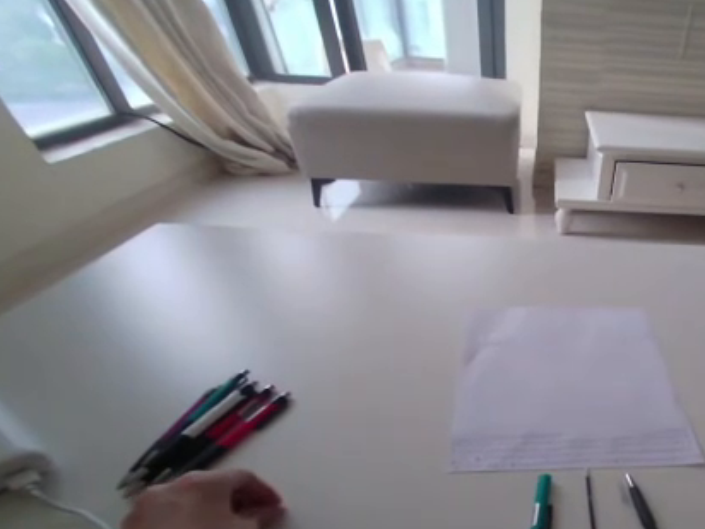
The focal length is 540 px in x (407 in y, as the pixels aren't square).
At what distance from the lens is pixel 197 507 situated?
0.336 metres

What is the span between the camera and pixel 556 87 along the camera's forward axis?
6.278 feet

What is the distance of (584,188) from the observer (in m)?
1.688

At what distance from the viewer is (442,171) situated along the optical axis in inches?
72.59

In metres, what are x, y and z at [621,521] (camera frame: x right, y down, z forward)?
(0.175, 0.239, 0.318)

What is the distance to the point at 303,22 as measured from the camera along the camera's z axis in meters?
2.682

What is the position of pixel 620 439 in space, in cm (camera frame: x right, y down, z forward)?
(21.0, 19.1, 39.6)

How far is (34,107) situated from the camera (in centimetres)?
188.1

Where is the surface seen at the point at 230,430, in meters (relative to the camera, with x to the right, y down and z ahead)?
(-0.097, 0.181, 0.497)

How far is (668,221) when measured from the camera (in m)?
1.622

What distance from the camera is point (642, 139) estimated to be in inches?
61.66

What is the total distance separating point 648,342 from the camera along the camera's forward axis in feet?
1.720
